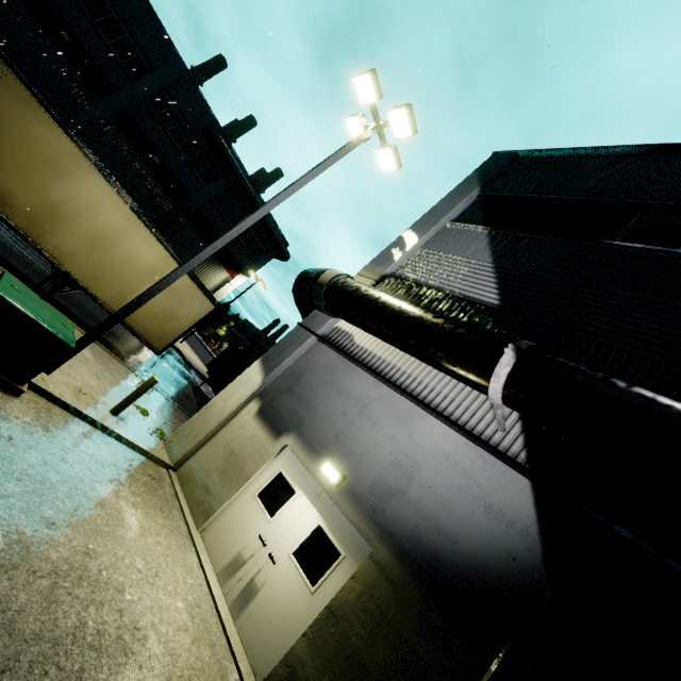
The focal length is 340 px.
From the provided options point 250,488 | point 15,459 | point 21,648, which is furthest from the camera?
point 250,488

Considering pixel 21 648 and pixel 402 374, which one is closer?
pixel 21 648

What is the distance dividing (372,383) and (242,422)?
3573 mm

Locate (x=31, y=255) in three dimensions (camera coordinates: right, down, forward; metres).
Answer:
(-12.51, -3.42, 13.78)

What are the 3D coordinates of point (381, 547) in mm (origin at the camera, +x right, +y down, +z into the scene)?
(668, 3376, 5555)

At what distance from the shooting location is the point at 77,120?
23688 mm

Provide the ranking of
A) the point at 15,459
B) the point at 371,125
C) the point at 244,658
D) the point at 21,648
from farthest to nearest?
the point at 371,125, the point at 244,658, the point at 15,459, the point at 21,648

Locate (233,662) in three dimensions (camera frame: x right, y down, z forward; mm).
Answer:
(-1600, 4815, 5094)

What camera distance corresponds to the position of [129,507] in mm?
5926

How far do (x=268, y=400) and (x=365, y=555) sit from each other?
4.48 meters

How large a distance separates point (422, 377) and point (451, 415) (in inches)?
45.1

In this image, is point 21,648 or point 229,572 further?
point 229,572

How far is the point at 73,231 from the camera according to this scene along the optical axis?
9.58 metres

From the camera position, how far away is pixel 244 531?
22.3ft

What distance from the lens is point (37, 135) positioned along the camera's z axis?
851 cm

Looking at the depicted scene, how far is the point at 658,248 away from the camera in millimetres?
7336

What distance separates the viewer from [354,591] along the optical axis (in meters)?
5.29

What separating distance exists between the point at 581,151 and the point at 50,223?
1579cm

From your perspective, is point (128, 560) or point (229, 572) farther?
point (229, 572)

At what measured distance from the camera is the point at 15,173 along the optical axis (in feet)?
28.0

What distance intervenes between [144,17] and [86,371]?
29083mm

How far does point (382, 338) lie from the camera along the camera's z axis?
7.28 m

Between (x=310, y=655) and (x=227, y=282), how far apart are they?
32.9 metres
